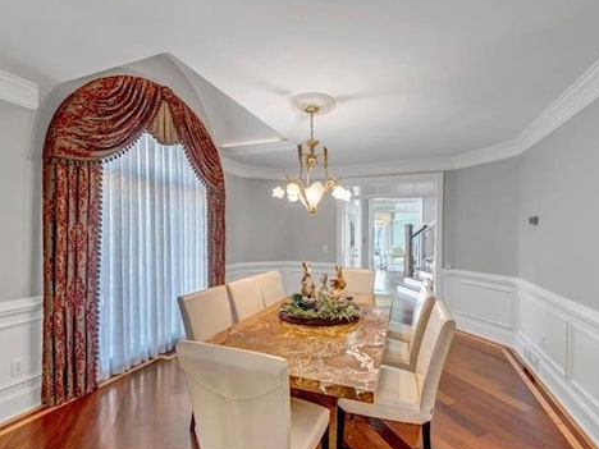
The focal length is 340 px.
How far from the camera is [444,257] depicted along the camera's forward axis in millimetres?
4790

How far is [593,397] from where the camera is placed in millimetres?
2164

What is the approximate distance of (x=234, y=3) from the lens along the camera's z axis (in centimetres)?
165

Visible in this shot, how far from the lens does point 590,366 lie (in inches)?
87.6

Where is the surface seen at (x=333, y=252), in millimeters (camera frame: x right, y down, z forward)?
(580, 485, 5629)

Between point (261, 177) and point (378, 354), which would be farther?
point (261, 177)

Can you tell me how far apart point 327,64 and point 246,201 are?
3.39 metres

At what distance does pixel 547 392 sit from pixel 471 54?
2765 mm

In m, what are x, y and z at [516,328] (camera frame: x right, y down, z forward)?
(2.51, 1.20, 3.77)

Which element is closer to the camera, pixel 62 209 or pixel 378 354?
pixel 378 354

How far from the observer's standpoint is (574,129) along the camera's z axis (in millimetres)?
2599

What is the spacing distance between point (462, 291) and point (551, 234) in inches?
71.5

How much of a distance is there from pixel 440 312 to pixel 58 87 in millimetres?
3136

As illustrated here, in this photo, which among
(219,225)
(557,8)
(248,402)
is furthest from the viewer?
(219,225)

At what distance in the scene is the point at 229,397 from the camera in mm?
1261

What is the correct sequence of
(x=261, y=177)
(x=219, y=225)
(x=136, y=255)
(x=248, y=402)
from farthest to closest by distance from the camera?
1. (x=261, y=177)
2. (x=219, y=225)
3. (x=136, y=255)
4. (x=248, y=402)

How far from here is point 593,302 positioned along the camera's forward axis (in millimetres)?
2241

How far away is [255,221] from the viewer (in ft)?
18.0

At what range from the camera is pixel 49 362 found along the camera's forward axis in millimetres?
2552

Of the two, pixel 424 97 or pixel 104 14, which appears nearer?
pixel 104 14

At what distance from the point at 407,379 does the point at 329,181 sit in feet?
5.26

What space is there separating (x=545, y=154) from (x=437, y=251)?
81.0 inches

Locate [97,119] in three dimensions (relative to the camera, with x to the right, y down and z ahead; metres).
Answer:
(-1.61, -0.83, 2.77)
